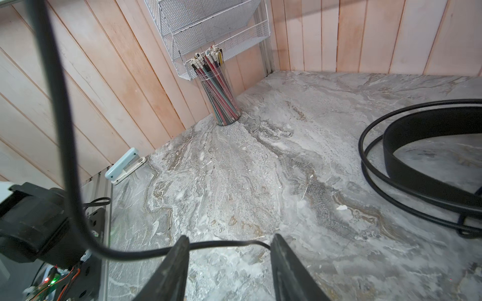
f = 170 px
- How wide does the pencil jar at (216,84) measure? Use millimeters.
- My estimate is 66 millimeters.
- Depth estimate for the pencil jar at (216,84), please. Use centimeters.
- The camera is 44.5 centimeters from the pencil jar at (216,84).
